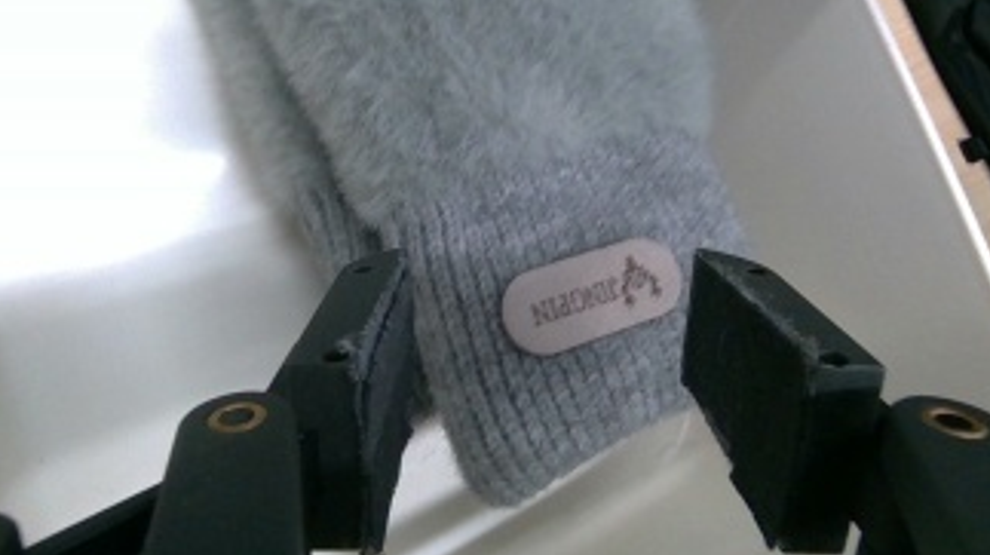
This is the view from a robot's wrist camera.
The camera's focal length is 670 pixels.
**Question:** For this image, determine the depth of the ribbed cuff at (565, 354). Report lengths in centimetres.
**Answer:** About 14.0 centimetres

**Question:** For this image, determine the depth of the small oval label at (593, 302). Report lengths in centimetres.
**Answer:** About 14.1 centimetres

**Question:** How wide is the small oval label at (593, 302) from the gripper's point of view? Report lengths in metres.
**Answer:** About 0.018 metres

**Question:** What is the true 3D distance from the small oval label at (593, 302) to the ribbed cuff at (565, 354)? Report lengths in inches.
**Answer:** About 0.5 inches

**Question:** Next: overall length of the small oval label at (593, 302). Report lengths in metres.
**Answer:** About 0.041 metres

